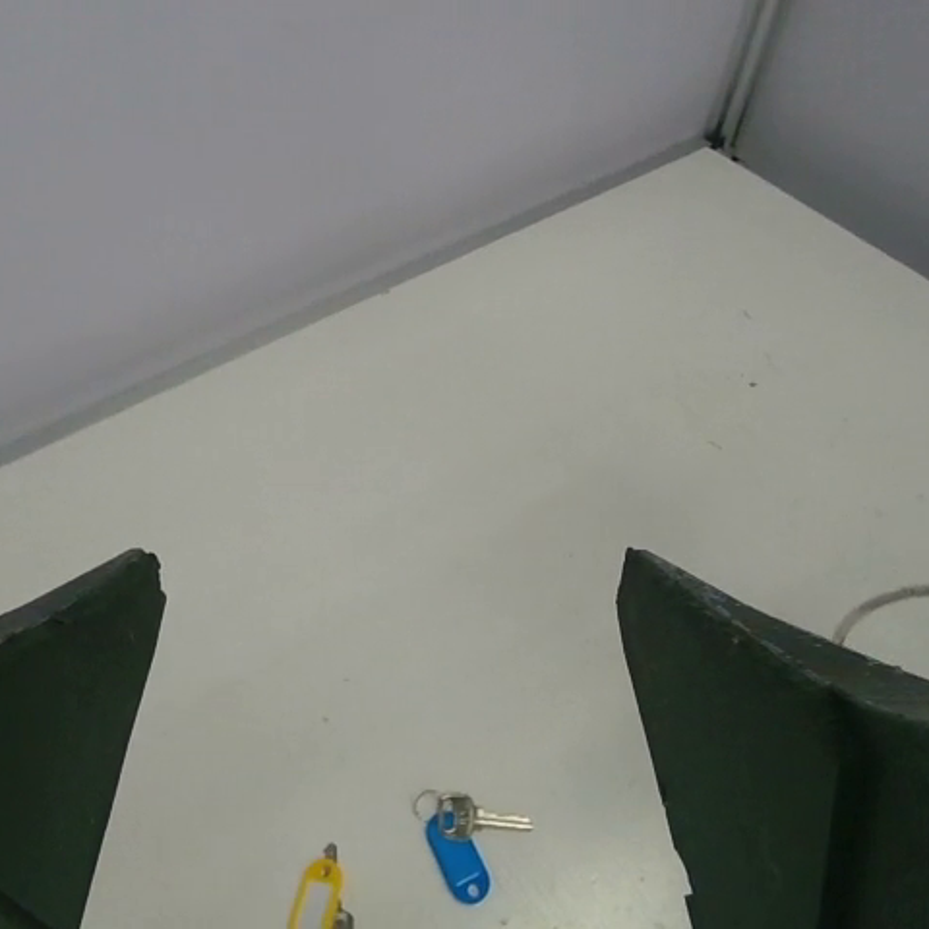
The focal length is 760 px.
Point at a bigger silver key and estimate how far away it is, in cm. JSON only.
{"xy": [461, 817], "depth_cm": 41.7}
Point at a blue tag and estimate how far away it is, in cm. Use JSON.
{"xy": [457, 856], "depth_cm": 40.6}
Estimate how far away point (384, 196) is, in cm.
64.9
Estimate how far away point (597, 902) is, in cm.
39.4
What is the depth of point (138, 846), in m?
0.42
